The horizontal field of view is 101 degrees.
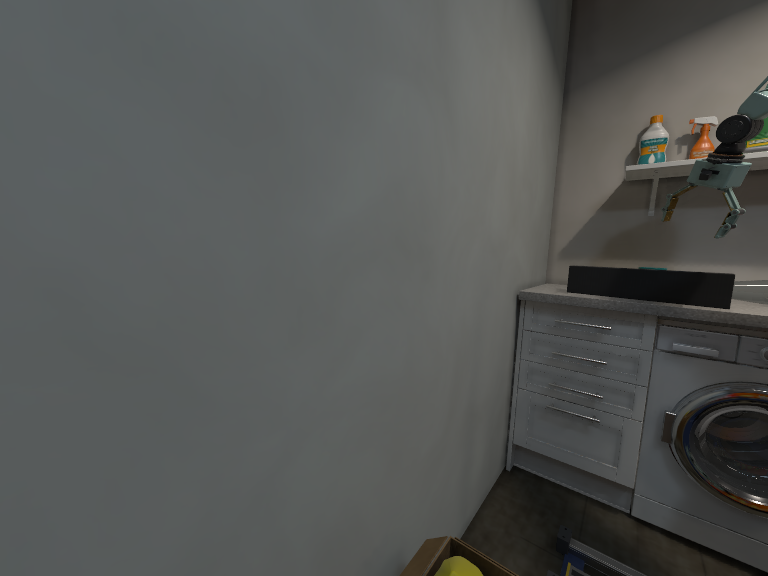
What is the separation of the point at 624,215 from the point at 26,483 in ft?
7.291

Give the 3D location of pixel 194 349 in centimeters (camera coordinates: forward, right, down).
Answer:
(38.6, -22.9, 7.4)

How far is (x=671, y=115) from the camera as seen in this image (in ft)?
5.166

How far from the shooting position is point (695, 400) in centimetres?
115.6

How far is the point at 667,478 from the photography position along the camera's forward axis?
49.15 inches

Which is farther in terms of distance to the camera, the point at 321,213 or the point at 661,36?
the point at 661,36

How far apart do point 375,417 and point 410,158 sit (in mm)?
572

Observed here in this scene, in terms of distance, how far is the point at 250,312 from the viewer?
43.9cm

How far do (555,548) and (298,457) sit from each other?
1220mm

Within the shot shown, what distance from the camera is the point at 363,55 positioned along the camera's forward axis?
1.837 feet

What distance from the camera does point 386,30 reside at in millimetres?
601

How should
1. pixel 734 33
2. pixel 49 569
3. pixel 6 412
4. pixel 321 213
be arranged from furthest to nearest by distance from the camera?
1. pixel 734 33
2. pixel 321 213
3. pixel 49 569
4. pixel 6 412

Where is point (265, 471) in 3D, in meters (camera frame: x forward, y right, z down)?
(0.485, -0.180, 0.278)

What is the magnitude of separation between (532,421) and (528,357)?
0.310 m

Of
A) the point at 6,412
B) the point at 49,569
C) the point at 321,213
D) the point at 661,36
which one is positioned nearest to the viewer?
the point at 6,412

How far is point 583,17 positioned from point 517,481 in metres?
2.473

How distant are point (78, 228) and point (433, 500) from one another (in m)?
1.075

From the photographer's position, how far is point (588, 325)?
4.306ft

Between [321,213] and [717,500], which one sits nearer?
[321,213]

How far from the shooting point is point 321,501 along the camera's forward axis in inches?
23.16

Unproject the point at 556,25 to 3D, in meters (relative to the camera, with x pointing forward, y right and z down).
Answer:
(1.572, 0.849, -1.291)

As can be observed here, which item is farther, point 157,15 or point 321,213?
point 321,213

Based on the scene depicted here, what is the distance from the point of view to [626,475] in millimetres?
1304
